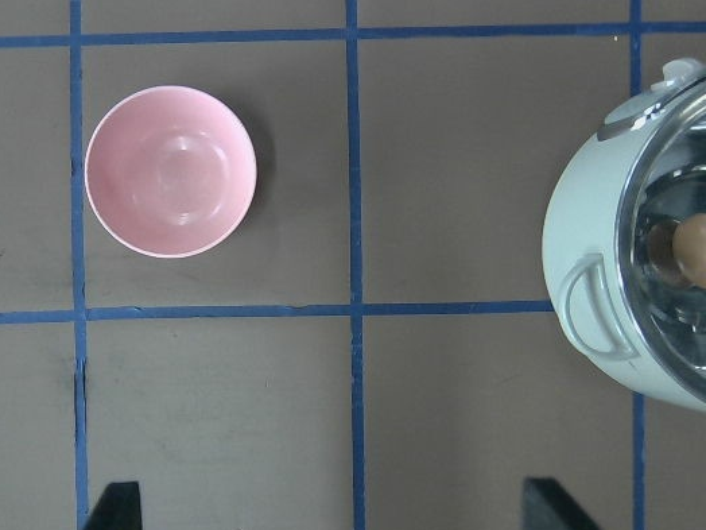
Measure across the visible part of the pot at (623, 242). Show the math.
True size ≈ 20.9 cm
Opposite edges: (624, 103), (624, 385)
Apparent size = 385 - 103 = 282 px
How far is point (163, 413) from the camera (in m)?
0.542
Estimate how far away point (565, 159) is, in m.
0.533
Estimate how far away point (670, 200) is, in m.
0.489
